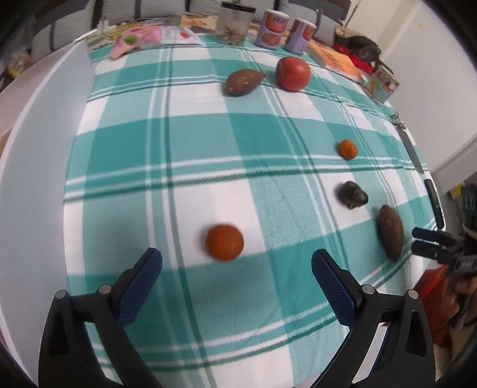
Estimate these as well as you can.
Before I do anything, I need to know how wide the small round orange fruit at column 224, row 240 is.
roughly 3.1 centimetres
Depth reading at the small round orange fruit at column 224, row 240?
roughly 14.0 centimetres
